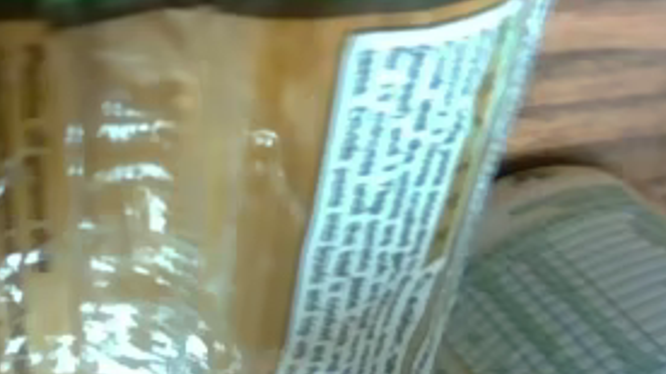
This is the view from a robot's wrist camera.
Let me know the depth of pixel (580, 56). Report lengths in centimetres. About 13.3 centimetres.
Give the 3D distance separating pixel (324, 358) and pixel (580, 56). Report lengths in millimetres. About 78 millimetres.
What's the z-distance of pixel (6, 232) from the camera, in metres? About 0.056 metres.
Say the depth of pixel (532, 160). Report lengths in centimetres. About 14.2 centimetres.
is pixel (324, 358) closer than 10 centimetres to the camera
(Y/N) Y.
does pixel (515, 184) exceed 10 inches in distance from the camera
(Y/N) N.
